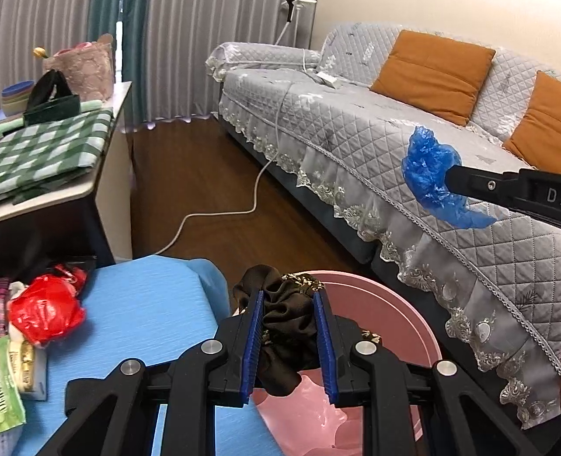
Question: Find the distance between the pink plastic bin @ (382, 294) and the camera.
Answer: Close to 33.2 cm.

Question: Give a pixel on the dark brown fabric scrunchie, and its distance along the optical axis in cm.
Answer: (288, 333), 10.9 cm

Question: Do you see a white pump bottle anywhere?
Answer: No

